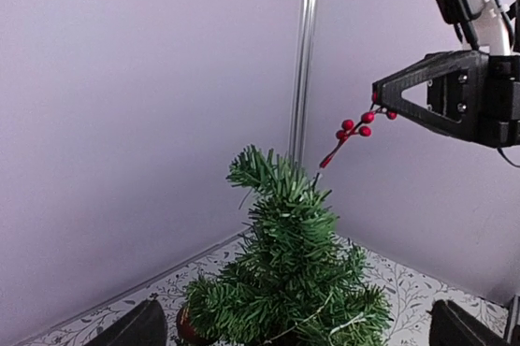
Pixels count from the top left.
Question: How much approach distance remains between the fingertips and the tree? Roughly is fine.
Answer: 10 centimeters

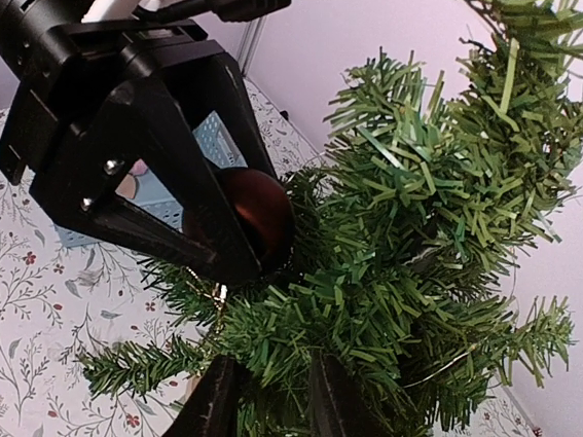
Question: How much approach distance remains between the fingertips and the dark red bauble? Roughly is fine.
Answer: 5 centimeters

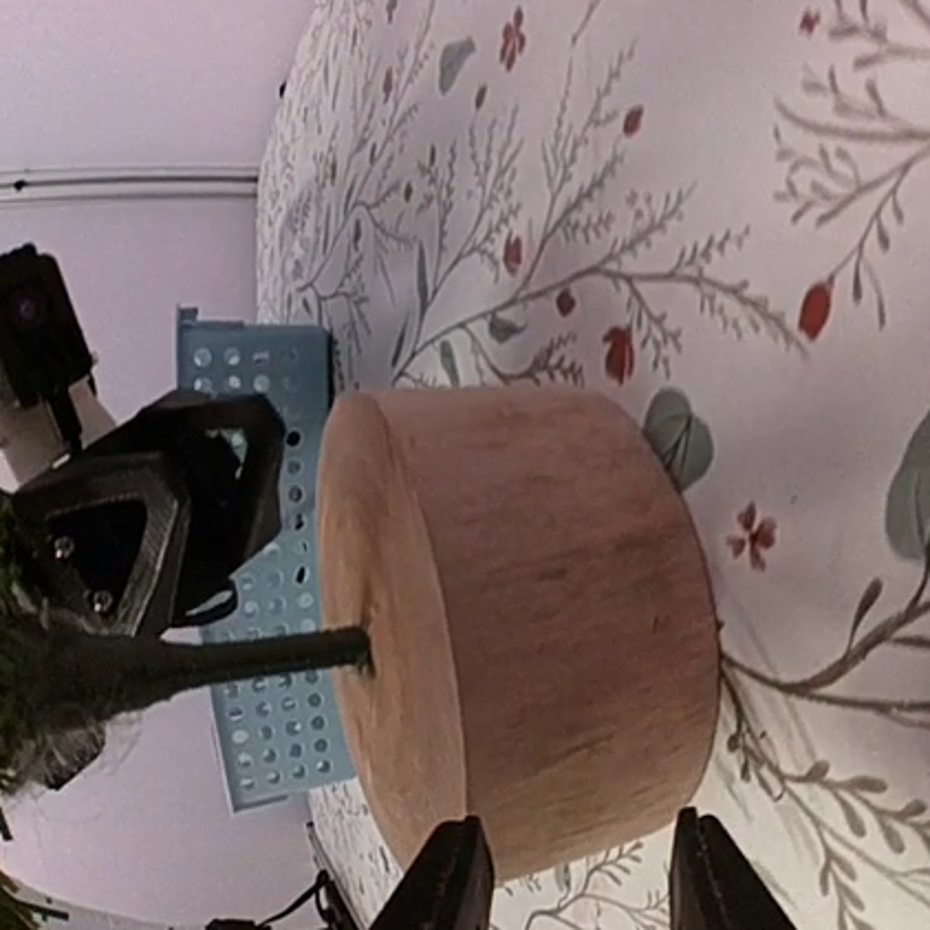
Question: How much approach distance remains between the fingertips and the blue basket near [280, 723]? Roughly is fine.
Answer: 23 centimeters

